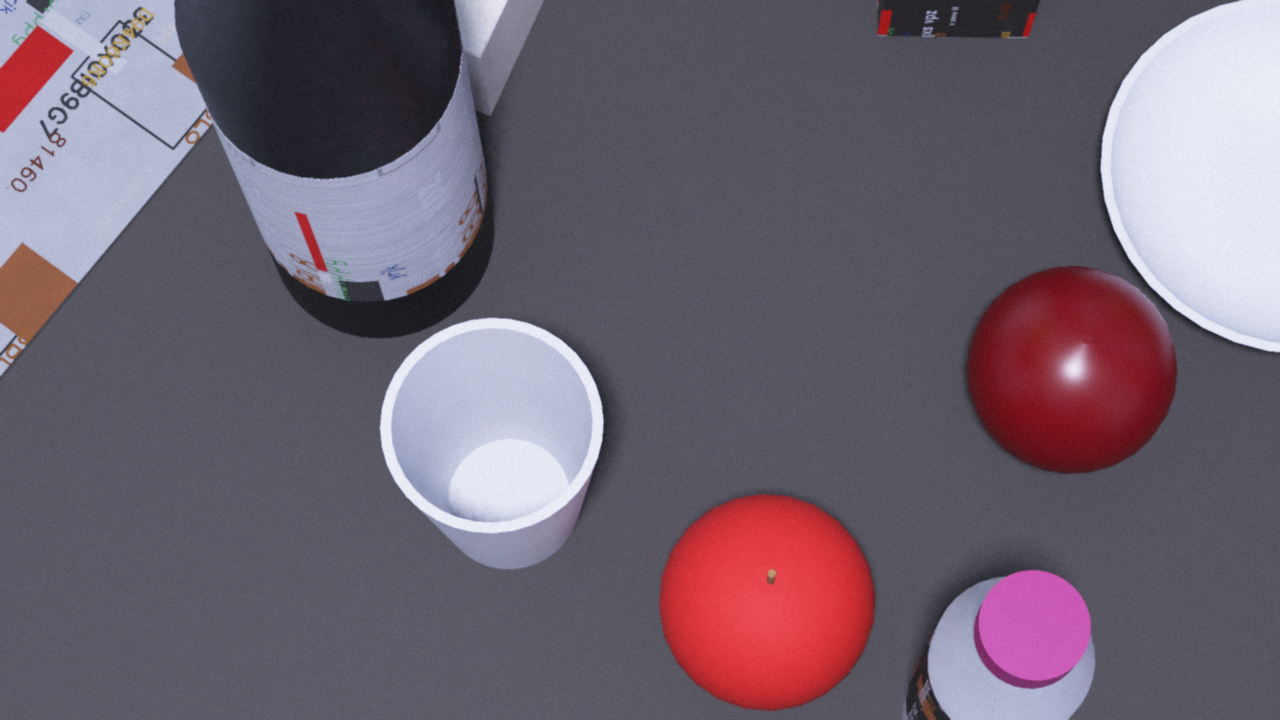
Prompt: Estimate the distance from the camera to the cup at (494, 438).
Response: approximately 87.2 centimeters

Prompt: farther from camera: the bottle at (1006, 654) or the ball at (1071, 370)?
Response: the ball

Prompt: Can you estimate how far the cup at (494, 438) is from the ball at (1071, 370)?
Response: approximately 19.1 centimeters

